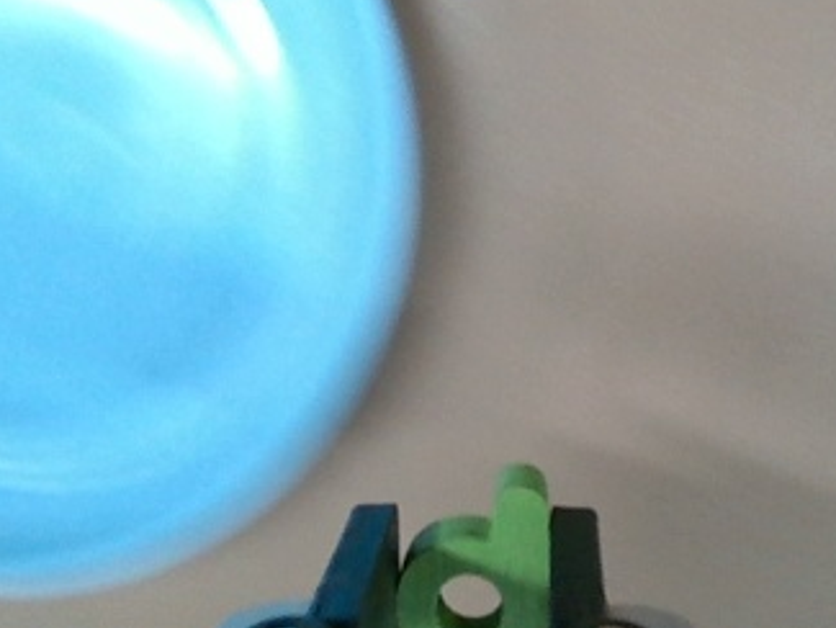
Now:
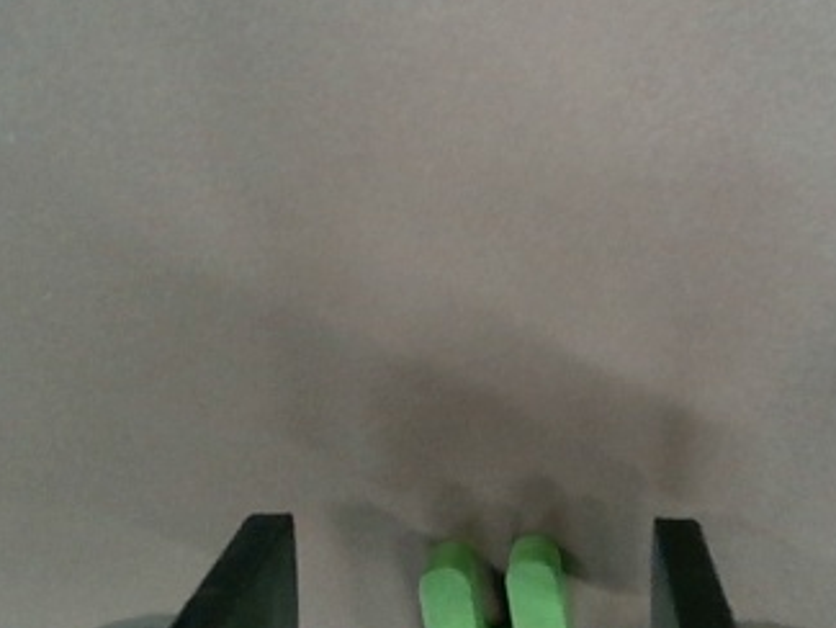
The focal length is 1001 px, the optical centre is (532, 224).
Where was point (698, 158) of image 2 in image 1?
out of view
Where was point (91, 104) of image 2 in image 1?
out of view
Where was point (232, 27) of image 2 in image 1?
out of view
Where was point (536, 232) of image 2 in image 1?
out of view
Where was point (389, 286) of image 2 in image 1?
out of view
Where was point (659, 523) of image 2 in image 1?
on the gripper
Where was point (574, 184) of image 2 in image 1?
out of view
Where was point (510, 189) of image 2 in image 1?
out of view
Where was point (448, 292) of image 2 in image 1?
out of view
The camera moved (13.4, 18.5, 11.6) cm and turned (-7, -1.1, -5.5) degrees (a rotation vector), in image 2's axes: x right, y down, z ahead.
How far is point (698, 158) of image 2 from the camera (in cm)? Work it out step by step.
Match in image 1: out of view, so can't triangulate
Estimated depth ≈ 14.8 cm
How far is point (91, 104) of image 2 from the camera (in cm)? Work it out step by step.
Match in image 1: out of view, so can't triangulate
Estimated depth ≈ 15.4 cm
